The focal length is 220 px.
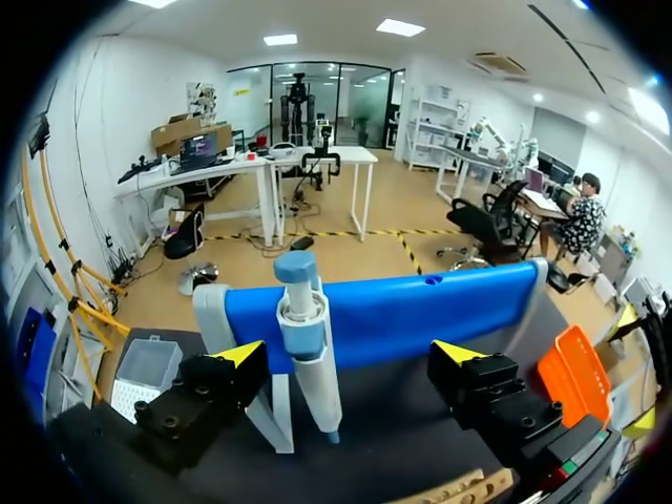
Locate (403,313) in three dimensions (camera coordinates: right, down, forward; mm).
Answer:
(37, 33, 140)

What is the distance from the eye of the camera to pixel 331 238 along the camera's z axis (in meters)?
1.99

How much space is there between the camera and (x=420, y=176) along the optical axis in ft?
11.87

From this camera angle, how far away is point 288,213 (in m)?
2.28

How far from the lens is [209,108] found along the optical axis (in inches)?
115.71

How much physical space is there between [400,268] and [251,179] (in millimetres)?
2681

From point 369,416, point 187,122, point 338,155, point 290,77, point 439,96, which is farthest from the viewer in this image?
point 290,77

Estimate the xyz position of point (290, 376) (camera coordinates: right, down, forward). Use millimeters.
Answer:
(-93, 188, 326)

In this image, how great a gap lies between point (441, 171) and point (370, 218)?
1567 millimetres

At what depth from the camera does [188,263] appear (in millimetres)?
1610

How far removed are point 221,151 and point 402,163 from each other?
11.254ft

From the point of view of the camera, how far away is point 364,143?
5061mm

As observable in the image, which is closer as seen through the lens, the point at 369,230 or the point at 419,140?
the point at 369,230

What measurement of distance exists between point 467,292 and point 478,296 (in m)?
0.01

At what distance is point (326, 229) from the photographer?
82.51 inches

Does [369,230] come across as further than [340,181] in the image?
No

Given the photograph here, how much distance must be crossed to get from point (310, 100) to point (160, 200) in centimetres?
224.3

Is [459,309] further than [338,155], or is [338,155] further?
[338,155]

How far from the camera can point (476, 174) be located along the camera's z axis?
4.10 m

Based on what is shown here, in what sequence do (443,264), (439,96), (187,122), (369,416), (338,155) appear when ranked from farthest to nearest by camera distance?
(439,96) → (187,122) → (443,264) → (338,155) → (369,416)

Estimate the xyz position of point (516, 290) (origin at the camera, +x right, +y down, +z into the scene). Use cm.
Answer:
(15.3, 2.5, 15.9)

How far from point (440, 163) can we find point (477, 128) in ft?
7.16

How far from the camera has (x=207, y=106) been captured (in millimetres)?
2847
